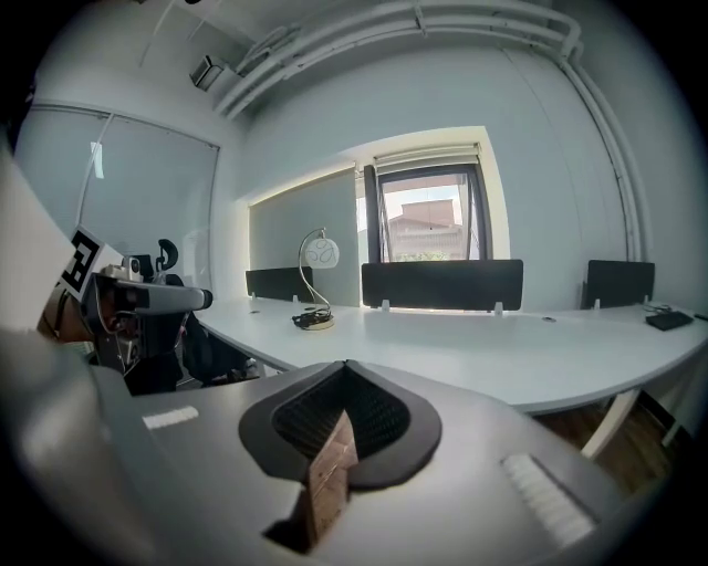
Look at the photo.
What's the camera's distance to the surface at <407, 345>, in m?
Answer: 0.457
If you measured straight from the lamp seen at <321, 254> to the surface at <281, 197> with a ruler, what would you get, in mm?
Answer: 1126
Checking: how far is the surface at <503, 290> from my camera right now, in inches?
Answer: 23.6
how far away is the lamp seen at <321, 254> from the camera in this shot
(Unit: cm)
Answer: 58.3
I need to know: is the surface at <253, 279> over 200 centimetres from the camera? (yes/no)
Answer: no
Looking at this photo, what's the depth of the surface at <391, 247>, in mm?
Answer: 1164
